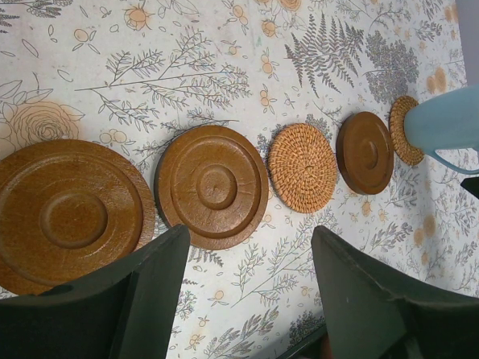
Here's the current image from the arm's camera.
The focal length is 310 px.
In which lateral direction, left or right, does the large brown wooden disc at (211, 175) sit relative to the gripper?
left

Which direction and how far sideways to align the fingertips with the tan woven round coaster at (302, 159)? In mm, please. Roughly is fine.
right 53 mm

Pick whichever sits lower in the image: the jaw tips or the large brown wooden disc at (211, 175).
the jaw tips

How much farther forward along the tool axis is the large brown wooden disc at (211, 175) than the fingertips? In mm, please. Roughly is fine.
roughly 107 mm

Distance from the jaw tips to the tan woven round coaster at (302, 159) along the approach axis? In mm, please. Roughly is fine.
roughly 165 mm

